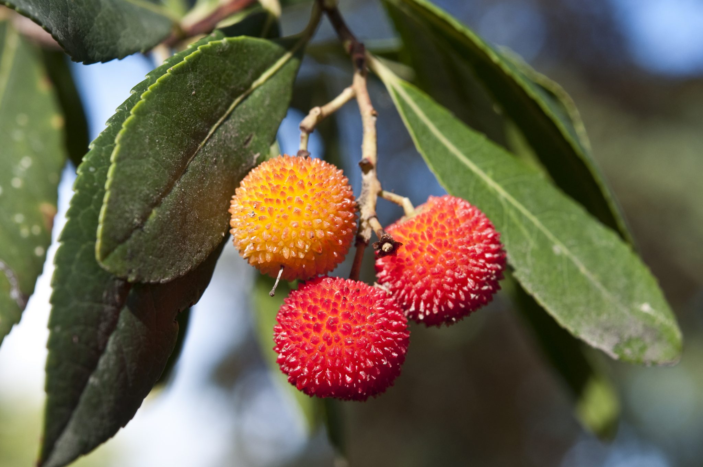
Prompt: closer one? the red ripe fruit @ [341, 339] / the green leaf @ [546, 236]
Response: Closer: the red ripe fruit

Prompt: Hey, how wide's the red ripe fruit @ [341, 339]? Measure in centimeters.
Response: 1.8 cm, roughly.

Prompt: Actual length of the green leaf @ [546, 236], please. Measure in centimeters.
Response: I make the green leaf @ [546, 236] about 7.4 cm.

